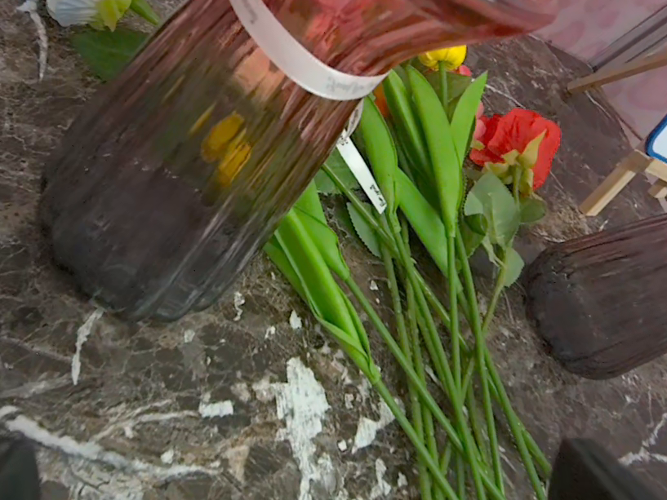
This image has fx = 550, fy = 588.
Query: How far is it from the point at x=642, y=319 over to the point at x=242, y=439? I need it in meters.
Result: Roughly 0.308 m in a straight line.
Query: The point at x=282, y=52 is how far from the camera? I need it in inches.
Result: I'd estimate 5.6 in.
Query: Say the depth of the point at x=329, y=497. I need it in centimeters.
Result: Somewhere near 29.7 cm.
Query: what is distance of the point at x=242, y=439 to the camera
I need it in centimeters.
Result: Estimated at 27.9 cm.
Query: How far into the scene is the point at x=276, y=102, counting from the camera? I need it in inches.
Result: It's about 6.2 in away.
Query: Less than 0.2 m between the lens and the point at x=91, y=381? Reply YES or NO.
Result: NO
